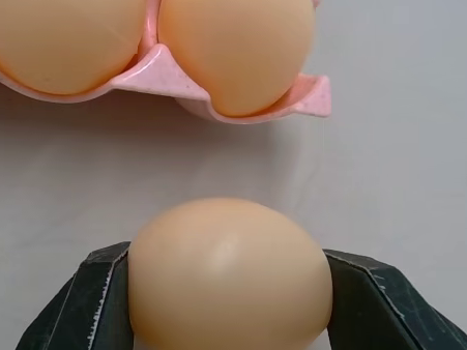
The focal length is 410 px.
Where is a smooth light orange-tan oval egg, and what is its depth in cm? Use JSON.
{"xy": [239, 39], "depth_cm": 9.1}
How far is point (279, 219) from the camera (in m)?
0.092
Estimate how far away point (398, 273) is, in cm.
7.8
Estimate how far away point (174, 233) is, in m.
0.086
